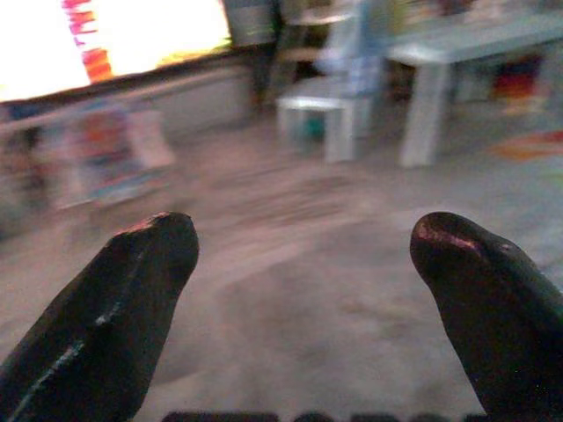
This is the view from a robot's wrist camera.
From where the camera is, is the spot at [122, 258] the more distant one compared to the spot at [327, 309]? No.
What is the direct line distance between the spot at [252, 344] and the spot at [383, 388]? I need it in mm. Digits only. 337
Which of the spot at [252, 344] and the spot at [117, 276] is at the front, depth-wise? spot at [117, 276]
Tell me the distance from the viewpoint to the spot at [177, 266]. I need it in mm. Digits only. 89
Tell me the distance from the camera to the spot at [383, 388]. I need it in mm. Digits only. 819
